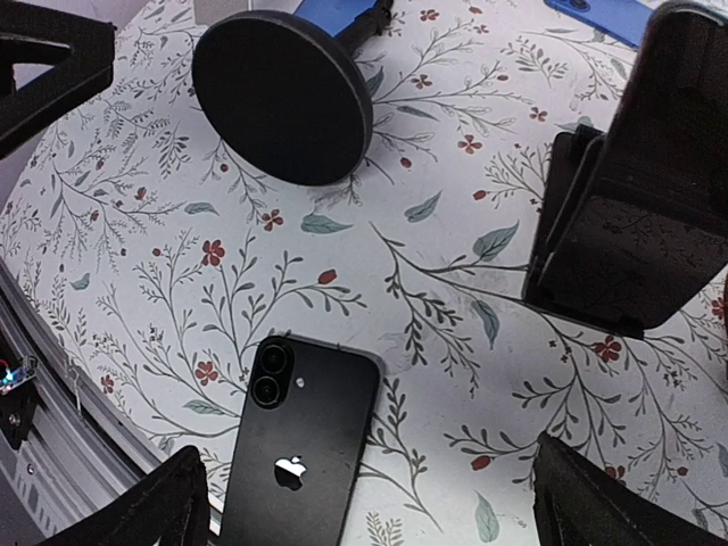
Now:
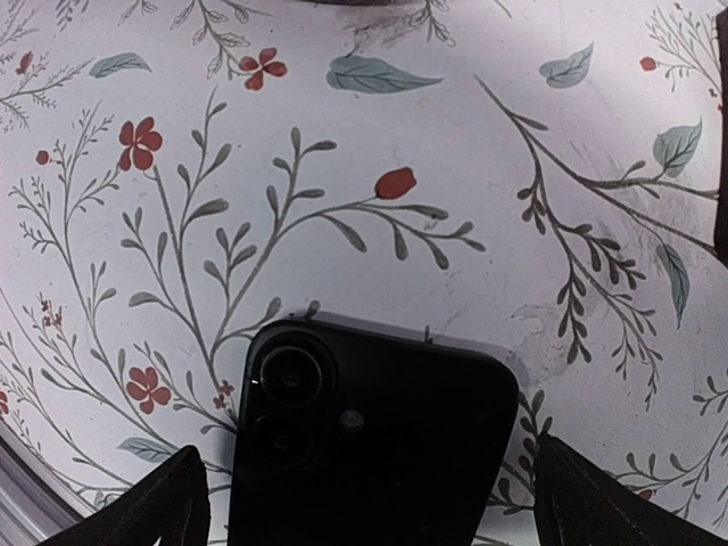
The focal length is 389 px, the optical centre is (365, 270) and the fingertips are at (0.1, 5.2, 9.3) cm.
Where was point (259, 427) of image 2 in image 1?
[257, 384]
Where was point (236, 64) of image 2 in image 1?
[260, 217]
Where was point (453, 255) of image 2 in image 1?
[351, 309]
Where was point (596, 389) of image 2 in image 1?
[432, 381]
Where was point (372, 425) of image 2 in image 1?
[309, 385]
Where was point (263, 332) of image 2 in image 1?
[263, 341]
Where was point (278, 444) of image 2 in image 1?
[264, 391]
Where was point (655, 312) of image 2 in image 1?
[471, 339]
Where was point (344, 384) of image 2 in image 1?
[297, 364]
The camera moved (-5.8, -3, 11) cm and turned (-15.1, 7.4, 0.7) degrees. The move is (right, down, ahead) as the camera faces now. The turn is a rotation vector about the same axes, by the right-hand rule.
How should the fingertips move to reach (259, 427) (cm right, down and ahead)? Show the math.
Match in image 1: (257, 384)
Lens distortion: significant, but it mostly cancels in the depth
Without the rotation = (257, 384) rotated by (15.1, -7.4, -0.7) degrees = (207, 282)
Shift in y = 282 - 427 = -145 px
Pixels from centre = 282 - 270 = 12 px
Depth = (focal length * move down - pixels from centre * move ahead) / shift = (389 * (-3) - 12 * 11) / (-145) = (-1167 - 132) / (-145) = -1299 / (-145) = 9.0 cm
Right of the camera ≈ -2.6 cm
Down from the camera ≈ 3.9 cm
From the fingertips = (right, down, depth) - fingertips = (-2.6, 3.9, 9.0) - (0.1, 5.2, 9.3) = (-2.7, -1.3, -0.3) cm
Between the fingers? maybe
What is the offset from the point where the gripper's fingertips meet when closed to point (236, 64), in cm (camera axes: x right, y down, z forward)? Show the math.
Match in image 1: (260, 217)
Lens distortion: too large to triangulate
Estimated depth ≈ 10.3 cm
Right of the camera ≈ -4.0 cm
Down from the camera ≈ -6.3 cm
From the fingertips = (right, down, depth) - fingertips = (-4.0, -6.3, 10.3) - (0.1, 5.2, 9.3) = (-4.1, -11.5, 1.0) cm
Between the fingers? no
